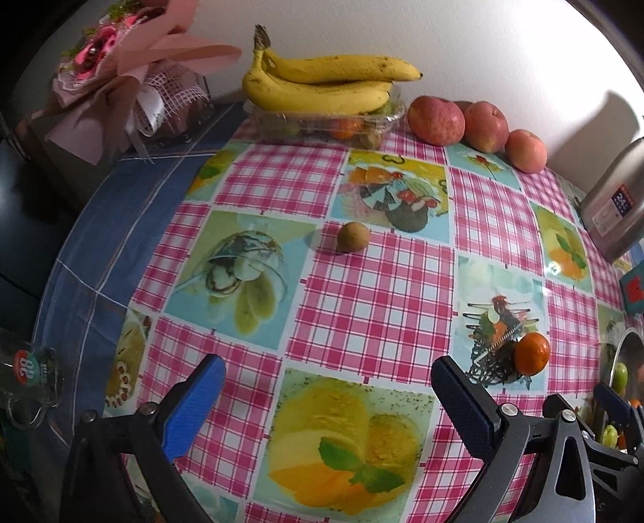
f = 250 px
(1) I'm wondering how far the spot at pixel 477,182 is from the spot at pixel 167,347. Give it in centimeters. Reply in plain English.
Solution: Around 37.2 cm, point to point.
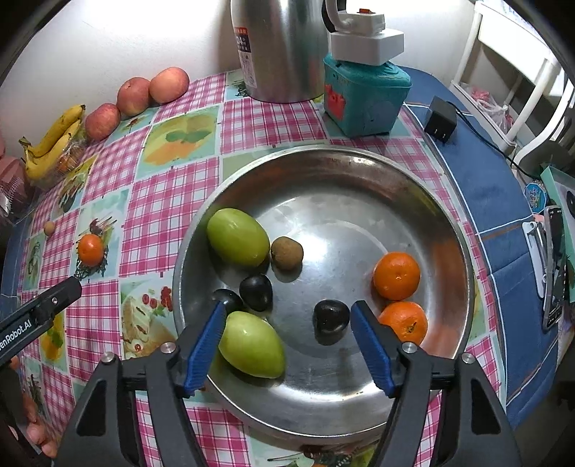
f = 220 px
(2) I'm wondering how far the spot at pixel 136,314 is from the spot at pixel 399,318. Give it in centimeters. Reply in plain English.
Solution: Around 22.6 cm, point to point.
